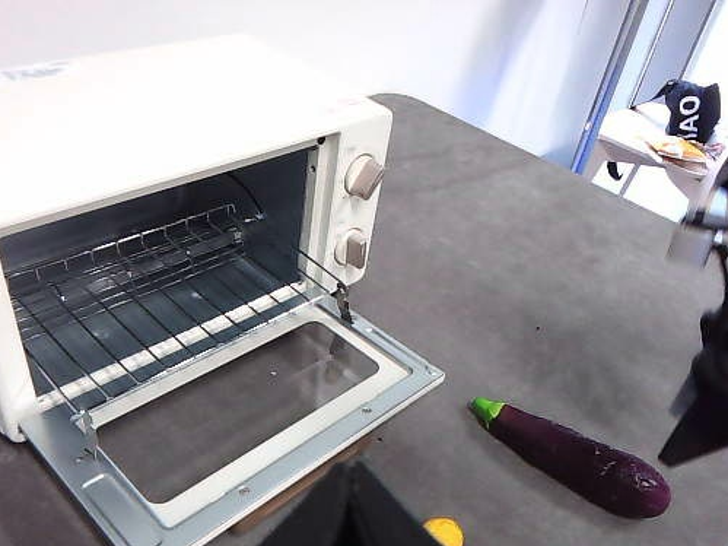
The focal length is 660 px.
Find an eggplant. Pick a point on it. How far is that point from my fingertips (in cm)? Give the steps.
Where the fingertips would meet: pixel (353, 510), depth ~ 12.3 cm
Eggplant: pixel (578, 457), depth ~ 53.0 cm
Ahead = object depth - fingertip depth = 53.0 - 12.3 = 40.7 cm
Right of the fingertips ~ 18.3 cm
Down from the fingertips ~ 5.5 cm
Total distance = sqrt(ahead**2 + right**2 + down**2) = sqrt(40.7**2 + 18.3**2 + 5.5**2) = 45.0 cm
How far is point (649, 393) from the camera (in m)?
0.65
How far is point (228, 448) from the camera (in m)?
0.53
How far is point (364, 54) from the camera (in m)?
1.07
